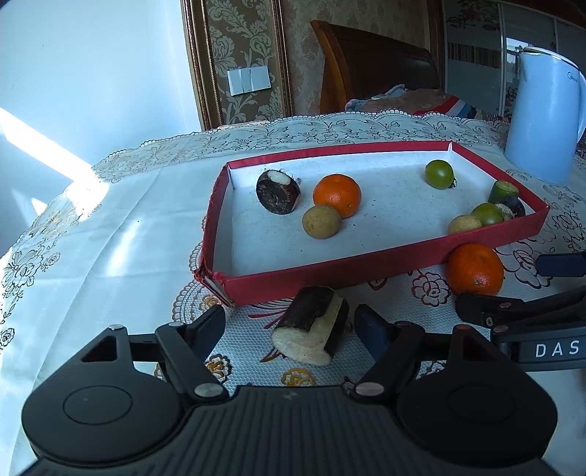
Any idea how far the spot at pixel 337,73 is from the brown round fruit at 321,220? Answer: 111.6cm
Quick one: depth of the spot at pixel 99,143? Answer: 62.3cm
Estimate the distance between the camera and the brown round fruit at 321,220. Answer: 21.3cm
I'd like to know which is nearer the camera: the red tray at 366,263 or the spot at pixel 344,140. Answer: the red tray at 366,263
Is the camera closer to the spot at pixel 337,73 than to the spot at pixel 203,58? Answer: no
